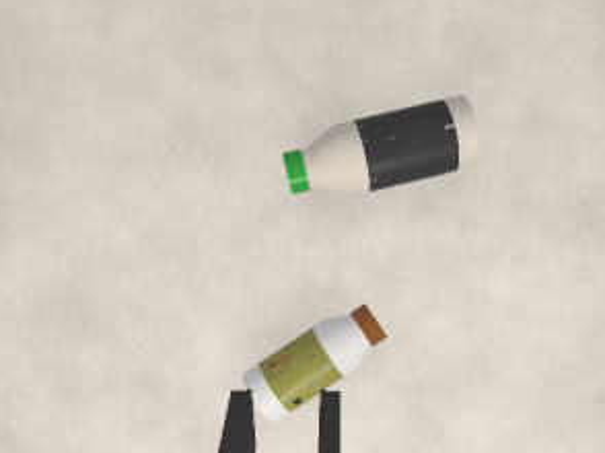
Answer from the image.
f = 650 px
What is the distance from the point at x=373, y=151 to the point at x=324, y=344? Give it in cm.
14
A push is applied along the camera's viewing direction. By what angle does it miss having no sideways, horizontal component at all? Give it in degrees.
3
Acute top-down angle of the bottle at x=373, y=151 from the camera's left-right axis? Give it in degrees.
13
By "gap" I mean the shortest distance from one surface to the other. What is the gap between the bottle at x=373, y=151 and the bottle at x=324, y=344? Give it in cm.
8
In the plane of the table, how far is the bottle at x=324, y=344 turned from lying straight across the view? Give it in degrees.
34
